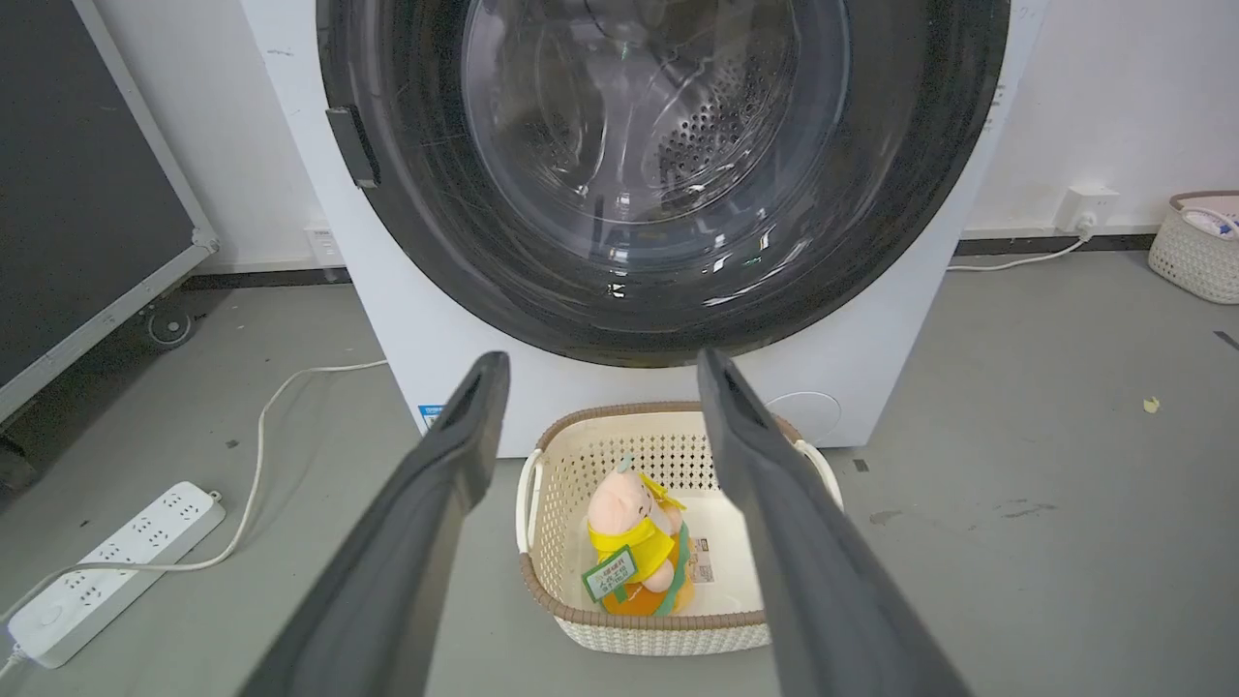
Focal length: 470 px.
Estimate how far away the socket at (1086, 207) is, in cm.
91.4
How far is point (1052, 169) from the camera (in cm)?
92.3
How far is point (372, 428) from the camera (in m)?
0.77
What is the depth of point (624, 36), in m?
0.39
